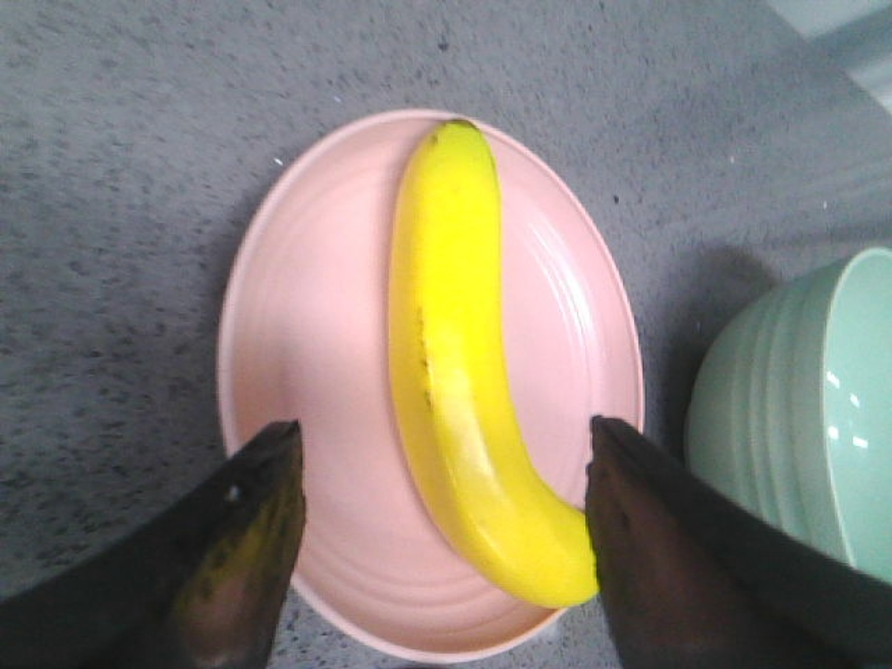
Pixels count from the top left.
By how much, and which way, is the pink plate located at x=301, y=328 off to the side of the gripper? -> 4.6 cm to the left
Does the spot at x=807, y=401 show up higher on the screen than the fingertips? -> yes
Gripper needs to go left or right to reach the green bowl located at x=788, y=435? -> right
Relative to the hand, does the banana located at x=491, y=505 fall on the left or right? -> right
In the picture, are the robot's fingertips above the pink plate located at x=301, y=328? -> no
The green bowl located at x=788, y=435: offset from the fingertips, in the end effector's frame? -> 13.7 cm to the right, 7.2 cm down and 14.0 cm forward
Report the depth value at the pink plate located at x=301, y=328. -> approx. 22.9 cm
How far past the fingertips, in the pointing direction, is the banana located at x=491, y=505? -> approx. 9.5 cm
